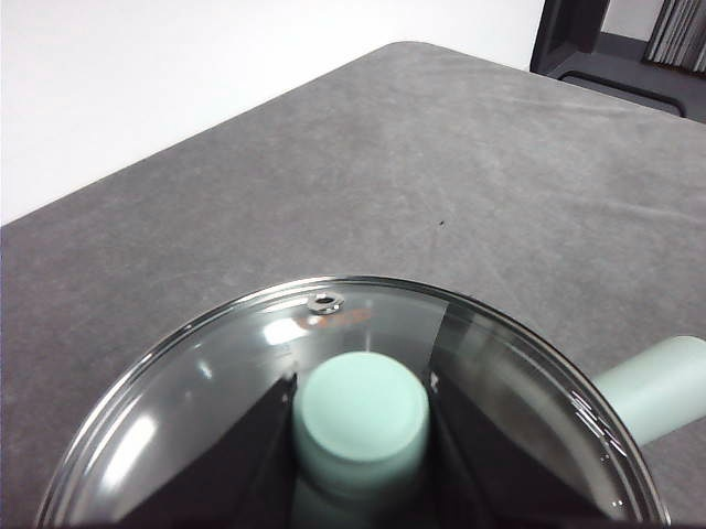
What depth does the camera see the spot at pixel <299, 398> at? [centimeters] Roughly 10.2 centimeters
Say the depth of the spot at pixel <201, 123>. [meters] Roughly 0.543 meters
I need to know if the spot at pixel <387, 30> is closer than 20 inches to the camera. No
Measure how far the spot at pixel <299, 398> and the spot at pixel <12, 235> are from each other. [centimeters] Roughly 42.0 centimeters
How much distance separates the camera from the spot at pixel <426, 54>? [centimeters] Roughly 72.3 centimeters
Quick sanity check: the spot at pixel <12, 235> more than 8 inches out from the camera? Yes
